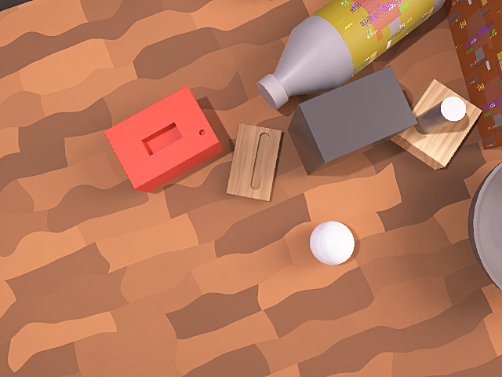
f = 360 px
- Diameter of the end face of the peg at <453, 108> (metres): 0.020
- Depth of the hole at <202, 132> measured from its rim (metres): 0.004
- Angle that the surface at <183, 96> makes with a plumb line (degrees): 90
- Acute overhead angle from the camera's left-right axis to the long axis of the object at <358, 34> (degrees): 38
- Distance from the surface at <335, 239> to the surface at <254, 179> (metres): 0.096
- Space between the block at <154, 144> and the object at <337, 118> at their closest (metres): 0.067
